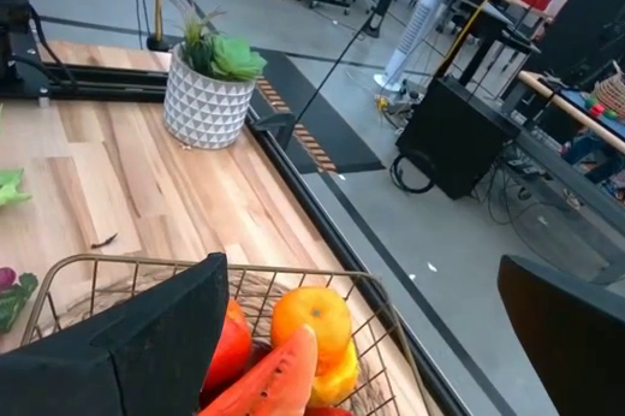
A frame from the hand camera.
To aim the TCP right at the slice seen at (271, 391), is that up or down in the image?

Direction: down.

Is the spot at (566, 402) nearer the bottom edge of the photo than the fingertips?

Yes.

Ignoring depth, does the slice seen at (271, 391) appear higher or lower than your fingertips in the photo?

In the photo, the slice seen at (271, 391) appears lower than the fingertips.

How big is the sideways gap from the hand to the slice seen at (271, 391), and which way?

0.052 metres left or so.

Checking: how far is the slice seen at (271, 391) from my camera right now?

Looks like 0.260 metres.

